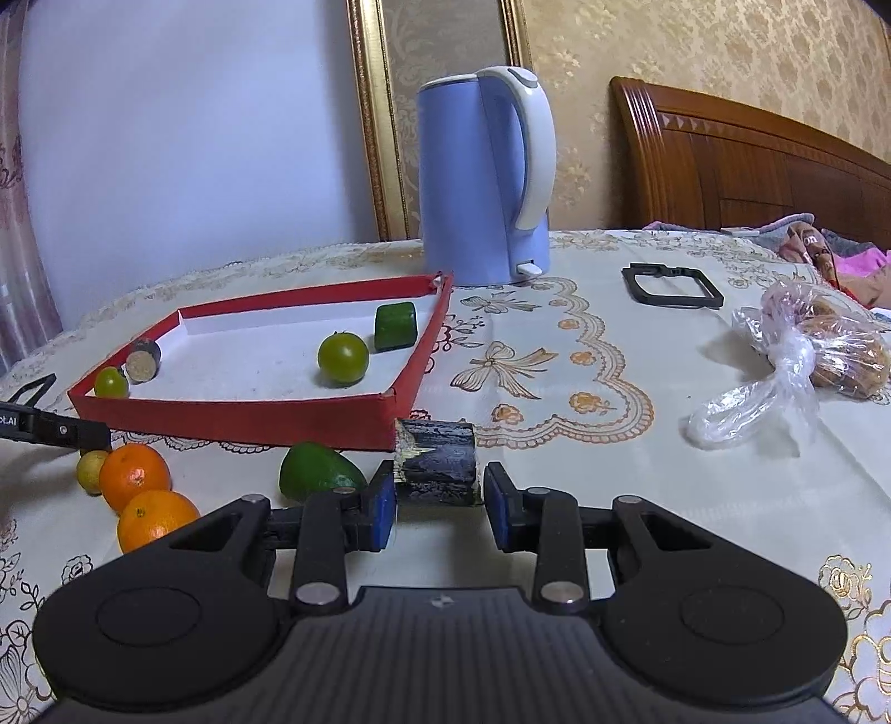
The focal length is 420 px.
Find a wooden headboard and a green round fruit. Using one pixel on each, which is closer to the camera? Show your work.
Wooden headboard: pixel (713, 162), depth ≈ 84.4 cm
Green round fruit: pixel (341, 353), depth ≈ 26.5 cm
Comparison: 26.5 < 84.4
Closer: green round fruit
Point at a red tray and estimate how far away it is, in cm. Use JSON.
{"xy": [239, 375], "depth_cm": 31.3}
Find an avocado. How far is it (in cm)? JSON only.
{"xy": [311, 466], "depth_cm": 15.5}
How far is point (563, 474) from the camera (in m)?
0.186
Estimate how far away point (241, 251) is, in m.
1.022
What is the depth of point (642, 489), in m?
0.167
